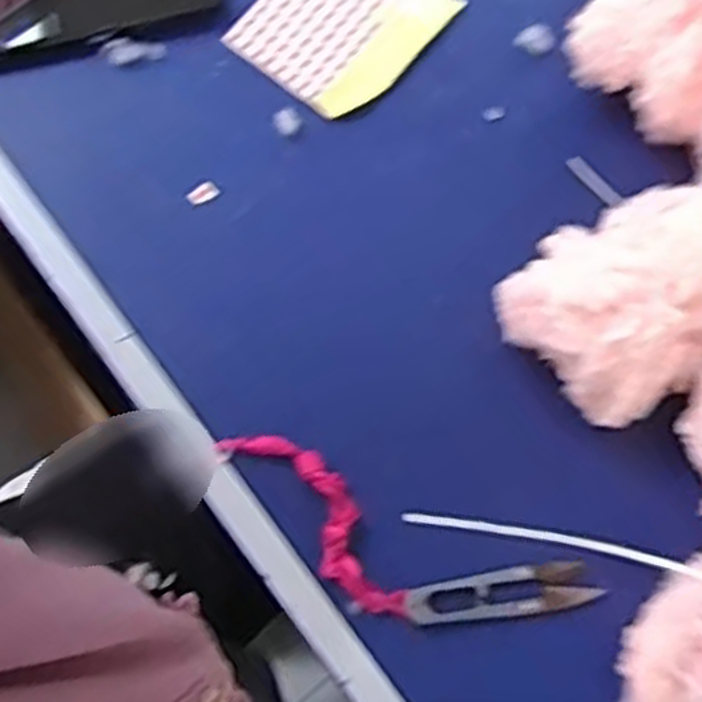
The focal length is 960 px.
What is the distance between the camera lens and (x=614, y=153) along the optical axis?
592 mm

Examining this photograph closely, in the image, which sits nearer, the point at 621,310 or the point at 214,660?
the point at 214,660

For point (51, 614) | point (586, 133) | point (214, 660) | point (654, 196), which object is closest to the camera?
point (51, 614)

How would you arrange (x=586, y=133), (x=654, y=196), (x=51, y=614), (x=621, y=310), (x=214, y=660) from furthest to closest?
1. (x=586, y=133)
2. (x=654, y=196)
3. (x=621, y=310)
4. (x=214, y=660)
5. (x=51, y=614)

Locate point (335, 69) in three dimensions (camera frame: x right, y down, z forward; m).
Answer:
(-0.009, -0.174, 0.590)

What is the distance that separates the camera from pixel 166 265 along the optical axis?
54.7cm

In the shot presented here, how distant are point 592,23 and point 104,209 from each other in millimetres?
309

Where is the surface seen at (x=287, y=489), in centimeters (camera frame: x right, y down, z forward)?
(-3.3, 7.3, 50.7)

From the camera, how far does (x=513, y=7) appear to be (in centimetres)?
61.4

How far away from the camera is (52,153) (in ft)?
1.816

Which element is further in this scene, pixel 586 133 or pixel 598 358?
pixel 586 133

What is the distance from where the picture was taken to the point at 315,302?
0.553 m

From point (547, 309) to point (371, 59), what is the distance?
206 mm

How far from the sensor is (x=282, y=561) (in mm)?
500

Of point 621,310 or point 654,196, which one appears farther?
point 654,196

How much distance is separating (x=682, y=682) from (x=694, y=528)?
83mm

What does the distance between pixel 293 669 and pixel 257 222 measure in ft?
1.877

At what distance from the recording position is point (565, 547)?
51.4 cm

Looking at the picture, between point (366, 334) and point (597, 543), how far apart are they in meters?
0.168

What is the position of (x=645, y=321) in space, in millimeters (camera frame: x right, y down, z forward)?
(147, -15, 483)

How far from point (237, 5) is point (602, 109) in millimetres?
236

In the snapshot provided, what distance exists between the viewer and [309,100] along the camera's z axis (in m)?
0.586

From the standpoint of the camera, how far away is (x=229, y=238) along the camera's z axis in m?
0.553
